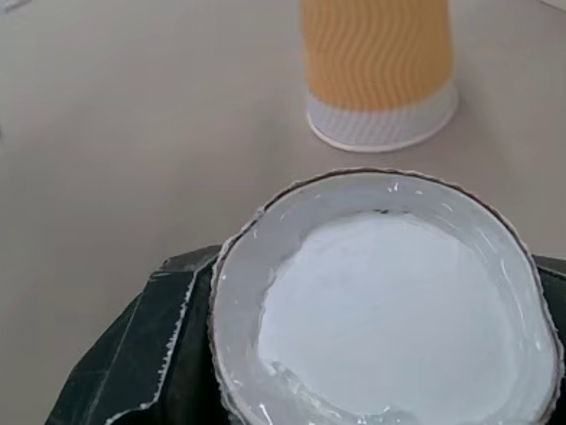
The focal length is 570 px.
From where this photo was taken, how far away is the point at <419, 110>? Say it as you would aloud.
nine inches
Please report the distance between the lens and the point at <334, 211>. Say it as you would aloud.
three inches
Let me check the distance from the point at <558, 405> to the point at <419, 110>. Say it as you would aloud.
seven inches
need distance the point at <231, 323> to the point at <418, 135>
Say it as you would aloud.
seven inches
Distance from camera to the point at <231, 323>: does it exceed 2 inches?
yes
the camera and the point at <381, 386> more than 2 inches apart?
yes
